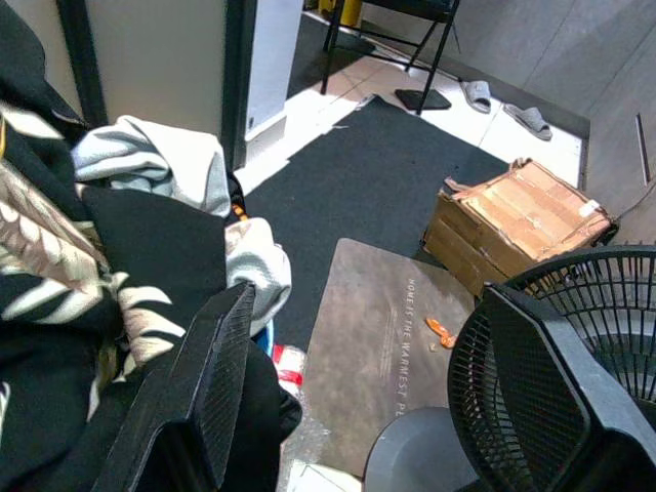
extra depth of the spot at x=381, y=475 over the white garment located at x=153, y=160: 451 mm
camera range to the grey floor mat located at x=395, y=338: 895 mm
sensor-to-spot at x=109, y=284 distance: 187 mm
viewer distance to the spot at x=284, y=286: 250 mm
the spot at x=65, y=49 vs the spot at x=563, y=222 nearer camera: the spot at x=65, y=49
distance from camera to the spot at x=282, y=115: 1182 mm
